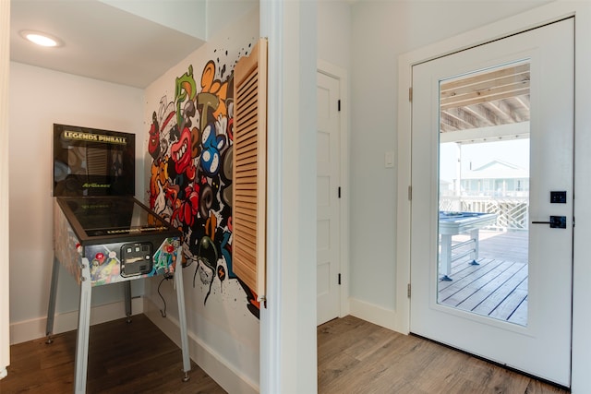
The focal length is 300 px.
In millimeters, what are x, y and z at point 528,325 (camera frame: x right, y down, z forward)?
(1428, 786, 1844)

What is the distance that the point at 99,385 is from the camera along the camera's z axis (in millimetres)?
1769

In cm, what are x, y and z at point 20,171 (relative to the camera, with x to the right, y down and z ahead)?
(-203, -19, 222)

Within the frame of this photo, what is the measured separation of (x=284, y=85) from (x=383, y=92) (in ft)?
5.14

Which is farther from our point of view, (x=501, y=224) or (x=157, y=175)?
(x=157, y=175)

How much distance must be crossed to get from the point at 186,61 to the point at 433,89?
1.81 meters

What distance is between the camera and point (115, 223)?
71.4 inches

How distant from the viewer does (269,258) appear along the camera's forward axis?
4.11 ft

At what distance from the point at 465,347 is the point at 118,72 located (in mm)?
3304

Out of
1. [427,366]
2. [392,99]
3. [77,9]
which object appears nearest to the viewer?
[77,9]

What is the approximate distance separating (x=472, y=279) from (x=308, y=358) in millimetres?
1481

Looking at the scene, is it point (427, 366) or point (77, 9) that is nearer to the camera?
point (77, 9)

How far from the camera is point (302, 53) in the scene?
1.26 meters

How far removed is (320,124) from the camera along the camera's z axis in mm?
2529

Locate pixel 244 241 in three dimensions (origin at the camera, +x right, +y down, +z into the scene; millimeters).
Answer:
(-242, 210, 1423)

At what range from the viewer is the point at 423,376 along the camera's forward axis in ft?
5.99

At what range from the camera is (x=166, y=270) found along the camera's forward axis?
5.75ft

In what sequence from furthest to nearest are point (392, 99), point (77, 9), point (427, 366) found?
point (392, 99), point (427, 366), point (77, 9)

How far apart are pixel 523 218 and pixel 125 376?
2672 mm

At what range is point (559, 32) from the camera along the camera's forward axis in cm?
172

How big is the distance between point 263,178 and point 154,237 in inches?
33.8

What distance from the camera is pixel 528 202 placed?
186cm

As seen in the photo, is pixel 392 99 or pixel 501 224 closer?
pixel 501 224
